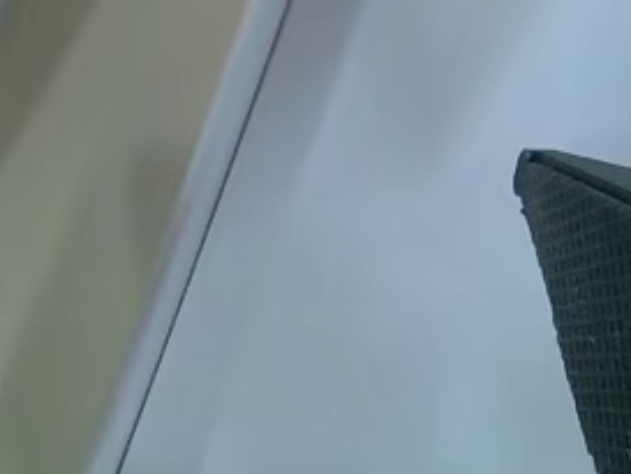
How far back from the lens is point <324, 271>?
[A] 7.7 cm
[B] 13.4 cm
[C] 4.5 cm
B
What is the distance between the camera and point <186, 299>?
[A] 13.4 cm
[B] 106.4 cm
[C] 26.8 cm
[D] 53.4 cm
A
How far away does point <149, 445> sit from the point where this was shot?
[A] 21.3 cm
[B] 13.4 cm
B
Can you estimate how far point <324, 271> is from point <412, 472>?
[A] 1.9 cm
[B] 1.2 cm
[C] 3.0 cm
[D] 0.8 cm
C
what depth is point <412, 472> at
[A] 33.7 cm
[B] 53.5 cm
[C] 13.3 cm
[D] 21.2 cm
C
Need depth of point <232, 415> from the camera.
[A] 60.3 cm
[B] 13.4 cm
[C] 28.4 cm
[D] 6.3 cm
B
